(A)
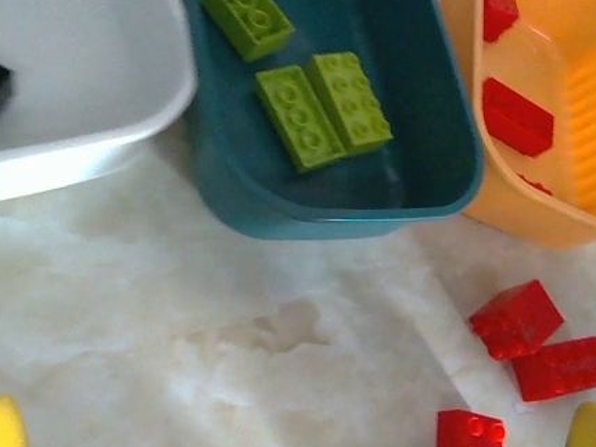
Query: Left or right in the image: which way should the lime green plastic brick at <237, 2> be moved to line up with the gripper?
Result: Right
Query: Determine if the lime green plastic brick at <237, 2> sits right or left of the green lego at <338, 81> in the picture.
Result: Left
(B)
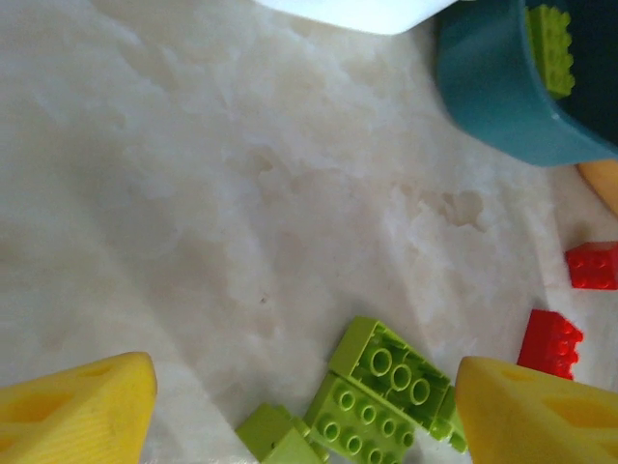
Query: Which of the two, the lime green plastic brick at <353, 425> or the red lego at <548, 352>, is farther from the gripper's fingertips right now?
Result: The red lego
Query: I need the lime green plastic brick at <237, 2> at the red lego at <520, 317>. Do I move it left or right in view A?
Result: Right
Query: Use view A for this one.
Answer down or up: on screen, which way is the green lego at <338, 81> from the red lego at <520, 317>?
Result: Up
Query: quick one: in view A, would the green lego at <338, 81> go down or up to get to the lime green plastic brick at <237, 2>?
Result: Up
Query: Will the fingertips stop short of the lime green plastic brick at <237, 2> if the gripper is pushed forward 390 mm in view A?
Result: No
